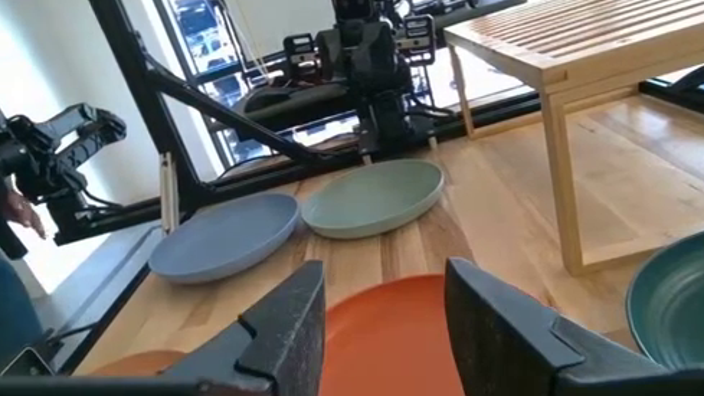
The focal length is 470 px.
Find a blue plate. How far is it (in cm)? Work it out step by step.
Location: (233, 235)
Endpoints: (152, 268), (299, 213)
Size in the image = sqrt((299 - 152)**2 + (268 - 213)**2) = 157 px
Real size ~ 19.3 cm
Distance = focal length * real size / size in the image = 470 * 19.3 / 157 = 57.8 cm
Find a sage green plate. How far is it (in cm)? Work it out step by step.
Location: (373, 199)
Endpoints: (306, 222), (443, 176)
Size in the image = sqrt((443 - 306)**2 + (222 - 176)**2) = 145 px
Real size ~ 18.0 cm
Distance = focal length * real size / size in the image = 470 * 18.0 / 145 = 58.3 cm
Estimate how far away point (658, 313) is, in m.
0.285
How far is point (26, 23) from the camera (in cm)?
235.8
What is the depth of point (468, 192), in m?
0.561
